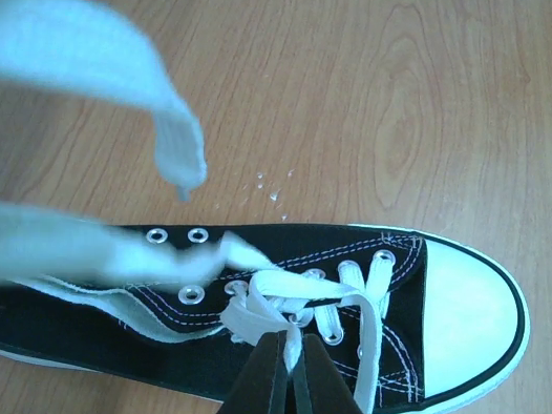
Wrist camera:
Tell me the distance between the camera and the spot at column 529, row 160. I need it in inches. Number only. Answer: 9.9
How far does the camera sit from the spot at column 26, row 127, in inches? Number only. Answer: 9.1
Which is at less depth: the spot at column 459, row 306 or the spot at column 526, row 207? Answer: spot at column 459, row 306
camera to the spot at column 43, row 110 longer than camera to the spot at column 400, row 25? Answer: Nope.
